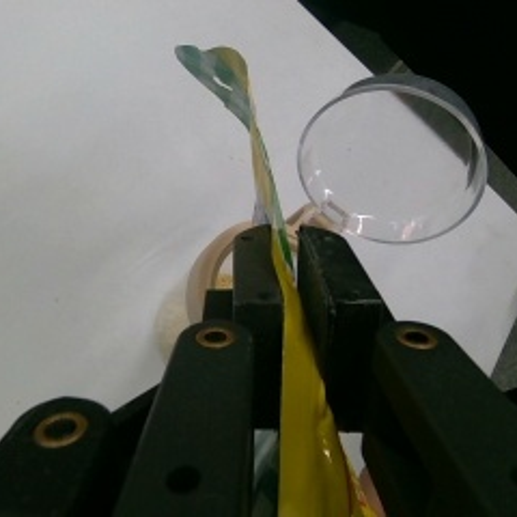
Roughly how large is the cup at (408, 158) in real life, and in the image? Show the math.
True span ≈ 7.7 cm
Edge pixels: (298, 158), (485, 158)
Span in pixels = 485 − 298 = 187 px
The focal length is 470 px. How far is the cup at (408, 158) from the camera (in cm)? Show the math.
Distance from the camera = focal length × true span / span in pixels = 470 × 7.7 / 187 = 19.4 cm
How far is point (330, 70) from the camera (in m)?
0.425
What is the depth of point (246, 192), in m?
0.349
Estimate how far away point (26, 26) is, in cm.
32.6
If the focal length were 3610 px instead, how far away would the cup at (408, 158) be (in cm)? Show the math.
Distance from the camera = focal length × true span / span in pixels = 3610 × 7.7 / 187 = 148.6 cm
